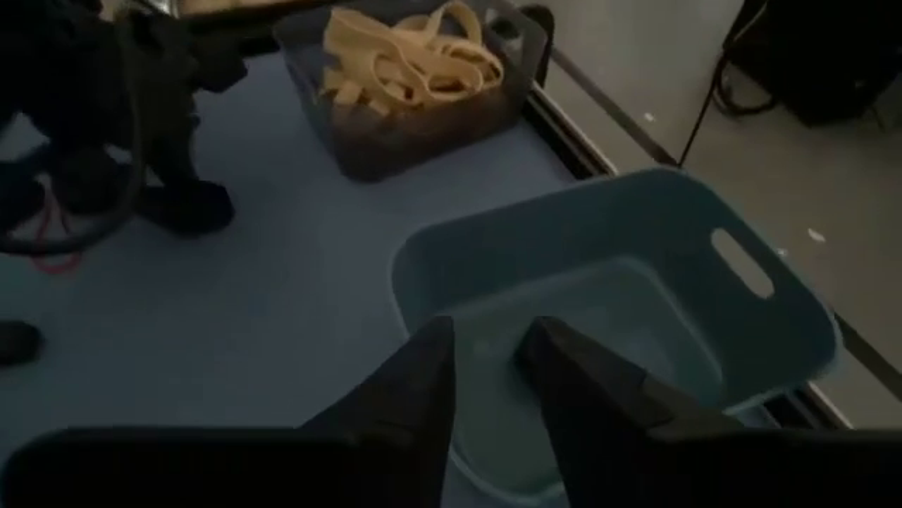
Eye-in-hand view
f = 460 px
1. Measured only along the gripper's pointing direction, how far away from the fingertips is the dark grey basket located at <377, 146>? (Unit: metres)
Ignoring sideways offset, the dark grey basket located at <377, 146> is ahead of the fingertips along the gripper's axis by 0.28 m.
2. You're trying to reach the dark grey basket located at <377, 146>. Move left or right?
To bring the tool in line with the dark grey basket located at <377, 146>, nudge it left.
